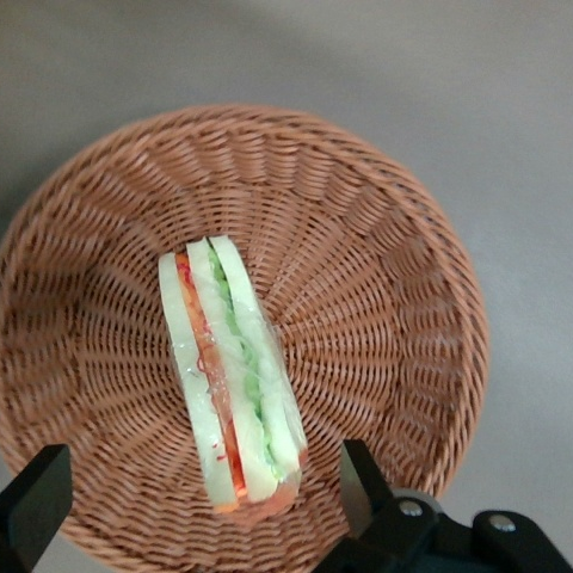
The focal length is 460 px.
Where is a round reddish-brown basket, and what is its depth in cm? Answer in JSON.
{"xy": [359, 267], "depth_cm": 29.9}
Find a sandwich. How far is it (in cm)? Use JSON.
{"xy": [229, 363], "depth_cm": 22.3}
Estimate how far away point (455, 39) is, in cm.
29.5
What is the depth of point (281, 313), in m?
0.301
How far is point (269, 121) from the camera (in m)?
0.247
